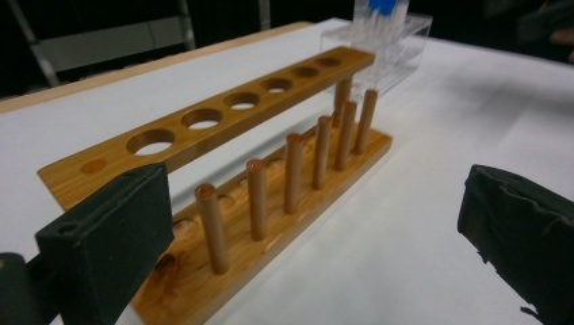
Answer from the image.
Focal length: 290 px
Query: What's the difference between how far the spot at column 249, row 98 is and how far the empty wooden tube rack at column 257, row 202 is from the camera?
Result: 2.4 cm.
Query: What depth would a depth sensor at the camera report for the spot at column 504, row 156?
Result: 27.7 cm.
Query: Please determine whether the spot at column 138, row 22 is closer to the camera than the spot at column 390, row 137.
Result: No.
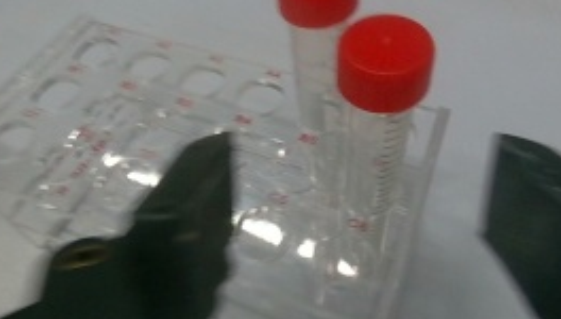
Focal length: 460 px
Query: What's the difference between how far the spot at column 379, row 160 is and how far the spot at column 205, row 305 is from the camera?
Result: 4.0 cm.
Query: What depth would a depth sensor at the camera report for the spot at column 3, row 228?
Result: 22.5 cm.
Query: Please determine whether the spot at column 192, row 109 is closer to the camera than the spot at column 404, row 266.
Result: Yes.
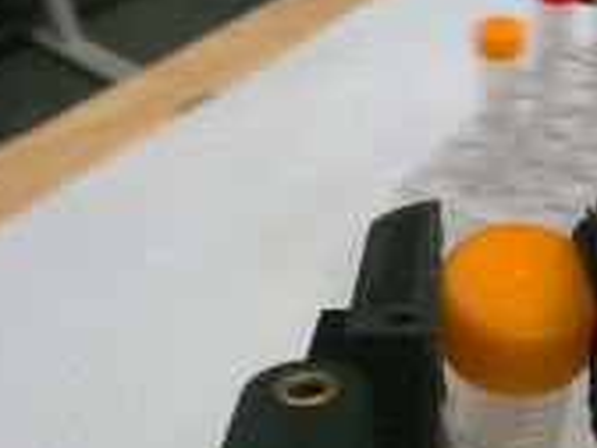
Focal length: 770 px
Query: What's the difference between how far the spot at column 428, row 90 is and how far the spot at column 339, row 232 is from the camera?
Result: 9.8 cm.
Query: What depth would a depth sensor at the camera report for the spot at column 30, row 97?
Result: 181.0 cm.
Query: Please determine whether the spot at column 382, row 325 is closer to the camera than the spot at column 328, row 204.
Result: Yes.
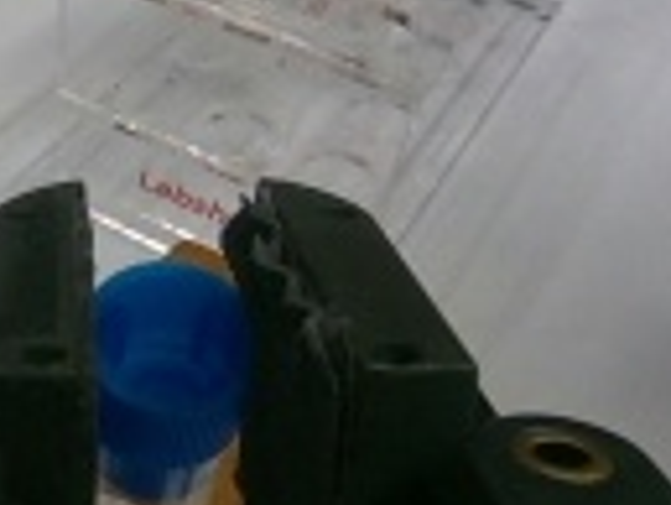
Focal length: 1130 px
Query: What's the difference between how far the spot at column 481, row 346 is and how far the blue-capped tube at column 158, row 403 is from the camera?
Result: 18.5 cm.
Query: What depth would a depth sensor at the camera report for the spot at column 413, row 445?
Result: 7.2 cm.
Query: Please determine whether the spot at column 418, row 91 is closer to the camera than the spot at column 434, row 262.
Result: Yes.
